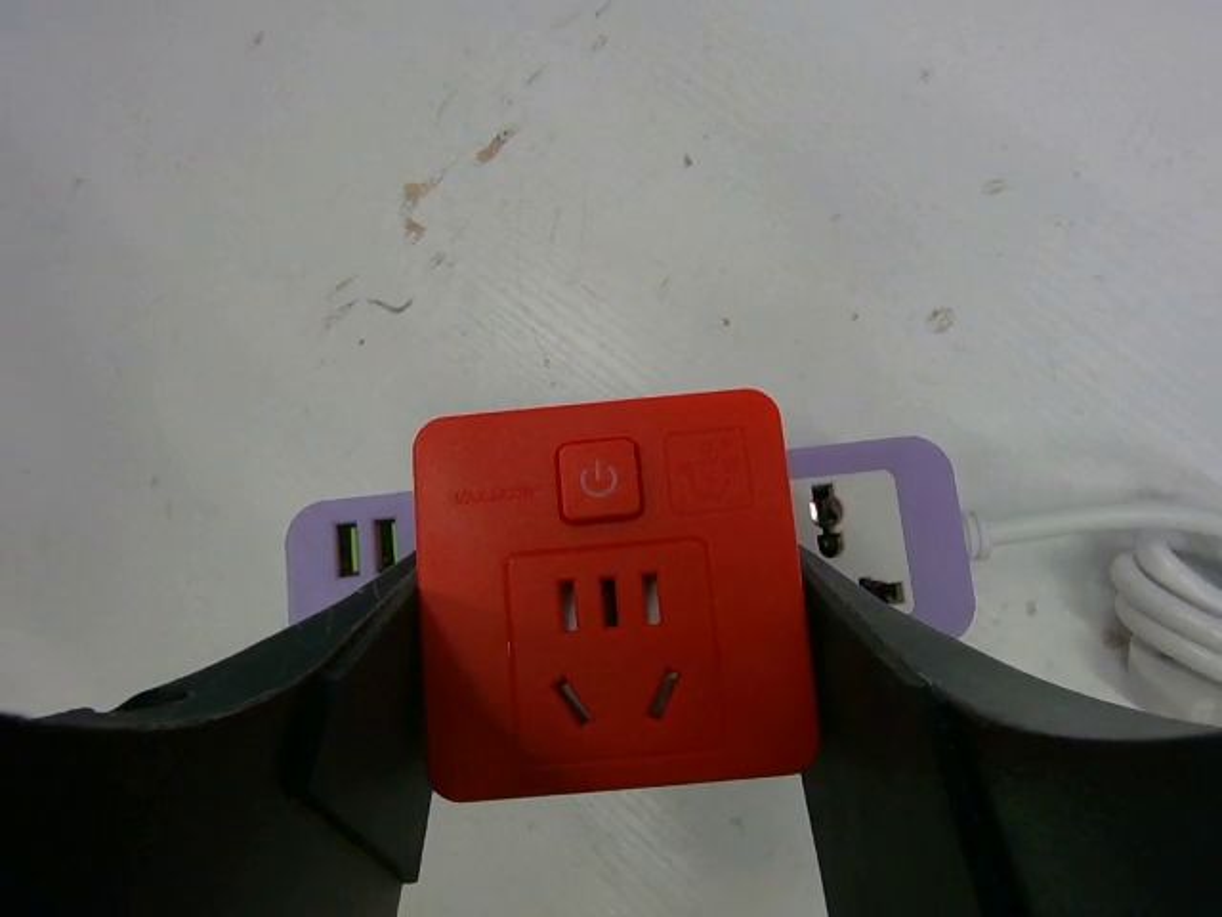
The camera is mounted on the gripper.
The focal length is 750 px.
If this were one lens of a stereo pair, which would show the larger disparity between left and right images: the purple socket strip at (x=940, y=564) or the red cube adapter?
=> the red cube adapter
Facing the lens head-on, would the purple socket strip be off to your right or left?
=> left
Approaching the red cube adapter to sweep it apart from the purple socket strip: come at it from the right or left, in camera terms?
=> right
